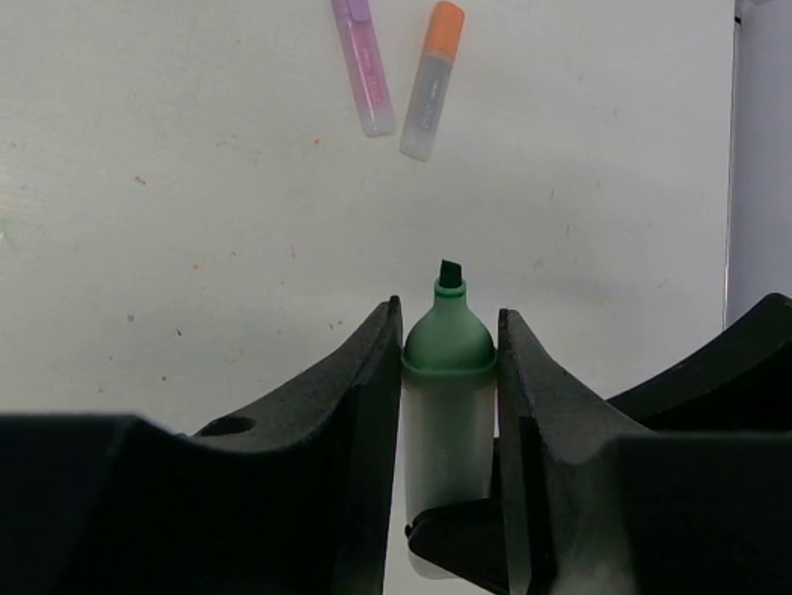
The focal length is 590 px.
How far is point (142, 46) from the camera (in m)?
0.33
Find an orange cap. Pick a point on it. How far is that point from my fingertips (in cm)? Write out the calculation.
Where the fingertips would meet: pixel (454, 320), depth ≈ 14.9 cm
Orange cap: pixel (447, 18), depth ≈ 43.3 cm
Ahead = object depth - fingertip depth = 43.3 - 14.9 = 28.4 cm
Right of the fingertips ≈ -1.6 cm
Down from the fingertips ≈ -18.7 cm
Straight-line distance = √(ahead² + right² + down²) = √(28.4² + (-1.6)² + (-18.7)²) = 34.0 cm
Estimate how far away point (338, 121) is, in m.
0.40
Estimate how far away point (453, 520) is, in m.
0.15
